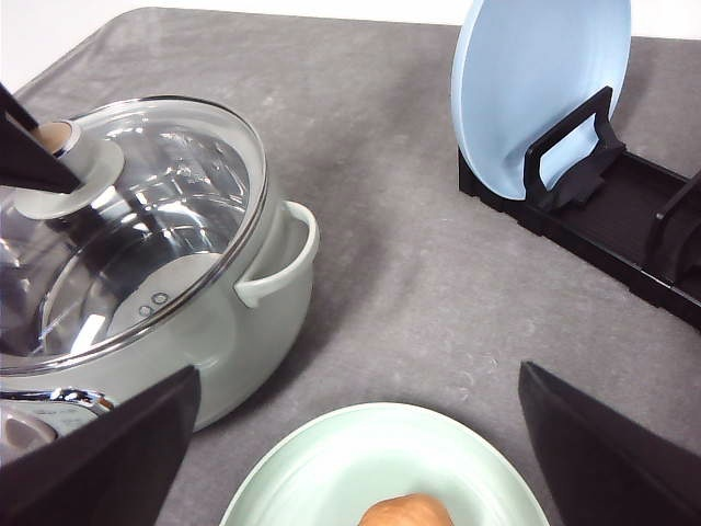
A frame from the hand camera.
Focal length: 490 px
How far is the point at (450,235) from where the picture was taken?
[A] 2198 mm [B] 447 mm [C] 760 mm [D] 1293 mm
[B]
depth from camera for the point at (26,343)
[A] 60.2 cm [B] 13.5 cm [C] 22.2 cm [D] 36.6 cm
[D]
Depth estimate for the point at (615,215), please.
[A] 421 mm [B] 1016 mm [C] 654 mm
[A]
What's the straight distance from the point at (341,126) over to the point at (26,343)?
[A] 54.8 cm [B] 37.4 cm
[B]
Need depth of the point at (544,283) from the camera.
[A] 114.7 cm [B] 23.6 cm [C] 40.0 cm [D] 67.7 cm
[C]
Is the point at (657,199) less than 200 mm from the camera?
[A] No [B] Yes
[A]
